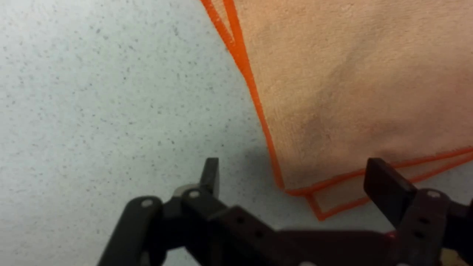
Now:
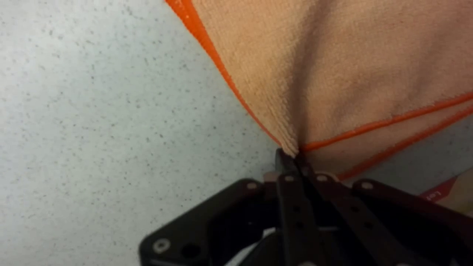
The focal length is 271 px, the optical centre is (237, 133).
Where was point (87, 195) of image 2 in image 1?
[85, 181]
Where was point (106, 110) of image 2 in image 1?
[128, 109]
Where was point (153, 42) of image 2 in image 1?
[189, 62]
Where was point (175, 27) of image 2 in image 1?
[212, 55]
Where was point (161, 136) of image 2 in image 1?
[172, 142]
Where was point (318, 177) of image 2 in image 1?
on the gripper
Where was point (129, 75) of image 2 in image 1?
[159, 84]
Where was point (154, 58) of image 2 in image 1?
[186, 75]
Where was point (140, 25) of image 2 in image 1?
[181, 45]
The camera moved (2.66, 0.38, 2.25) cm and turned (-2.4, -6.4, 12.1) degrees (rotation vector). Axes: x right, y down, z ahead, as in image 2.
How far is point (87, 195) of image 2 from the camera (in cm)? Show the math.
In image 1: (85, 181)
Lens distortion: small
With the camera's turn undone = (85, 181) rotated by (2.4, 6.4, -12.1) degrees = (135, 193)
Disparity in x = 135 − 87 = 48 px
Pixels from centre = 135 − 237 = -102 px
Depth = (focal length × move right − pixels from centre × move ahead) / disparity = (271 × 2.66 − (-102) × 2.25) / 48 = (720.86 − (-229.5)) / 48 = 950.36 / 48 = 19.8 cm
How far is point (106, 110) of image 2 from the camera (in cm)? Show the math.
In image 1: (128, 109)
Lens distortion: small
With the camera's turn undone = (128, 109) rotated by (2.4, 6.4, -12.1) degrees = (158, 118)
Disparity in x = 158 − 106 = 52 px
Pixels from centre = 158 − 237 = -79 px
Depth = (focal length × move right − pixels from centre × move ahead) / disparity = (271 × 2.66 − (-79) × 2.25) / 52 = (720.86 − (-177.75)) / 52 = 898.61 / 52 = 17.3 cm
